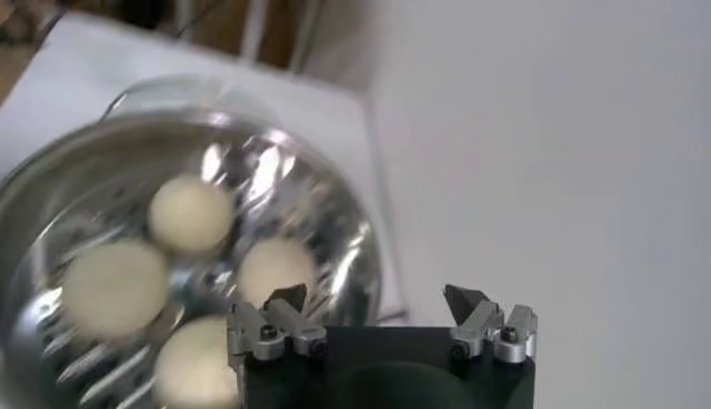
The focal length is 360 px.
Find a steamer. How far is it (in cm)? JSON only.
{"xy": [322, 200], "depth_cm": 40.4}
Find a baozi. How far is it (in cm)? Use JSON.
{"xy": [192, 213], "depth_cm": 33.5}
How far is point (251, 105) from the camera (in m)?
0.702
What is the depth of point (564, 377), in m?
0.331
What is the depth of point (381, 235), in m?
0.651
